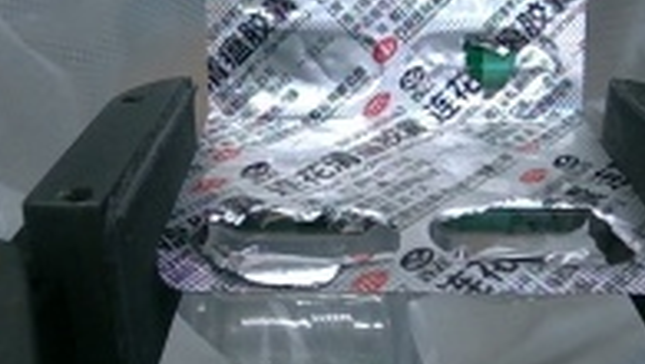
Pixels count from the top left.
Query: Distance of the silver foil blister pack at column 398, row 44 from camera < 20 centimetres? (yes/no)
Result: Yes.
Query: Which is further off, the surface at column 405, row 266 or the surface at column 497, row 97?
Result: The surface at column 497, row 97.
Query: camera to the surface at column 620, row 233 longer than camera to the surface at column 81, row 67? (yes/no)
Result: No.
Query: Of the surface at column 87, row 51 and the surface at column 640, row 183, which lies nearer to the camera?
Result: The surface at column 640, row 183.
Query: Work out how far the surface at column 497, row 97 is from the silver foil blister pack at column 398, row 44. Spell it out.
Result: Two centimetres.
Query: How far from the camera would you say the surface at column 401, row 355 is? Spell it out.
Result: Thirty-seven centimetres.
